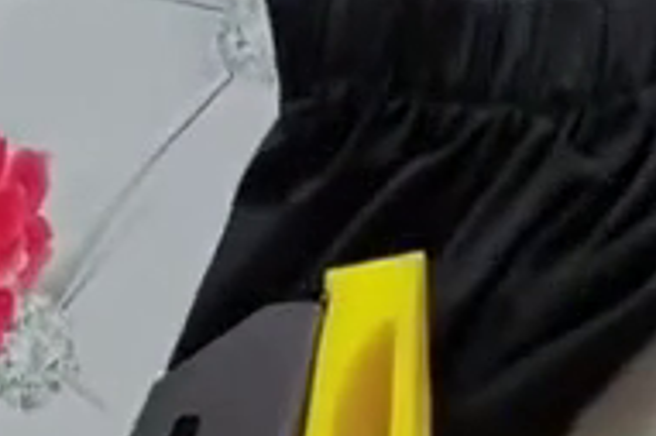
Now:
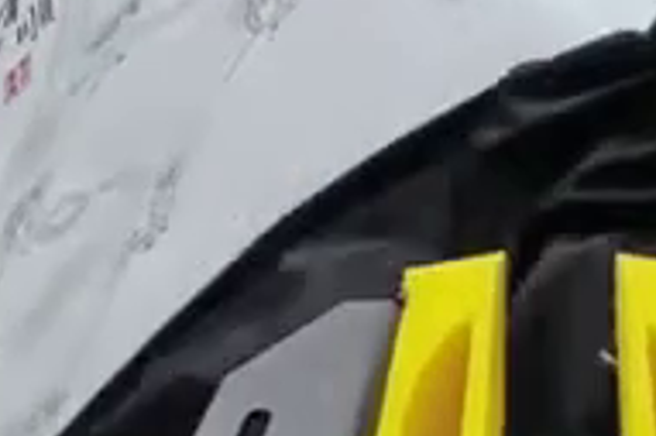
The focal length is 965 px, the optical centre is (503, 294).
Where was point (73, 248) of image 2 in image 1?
out of view
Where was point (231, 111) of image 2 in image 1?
out of view
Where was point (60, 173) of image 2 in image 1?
out of view
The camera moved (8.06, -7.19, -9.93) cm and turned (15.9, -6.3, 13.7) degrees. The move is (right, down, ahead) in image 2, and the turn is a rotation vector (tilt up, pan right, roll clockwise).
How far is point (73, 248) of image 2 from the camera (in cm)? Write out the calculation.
Match in image 1: out of view, so can't triangulate
Depth ≈ 49.5 cm
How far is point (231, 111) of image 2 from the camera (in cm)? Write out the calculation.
Match in image 1: out of view, so can't triangulate
Depth ≈ 46.1 cm
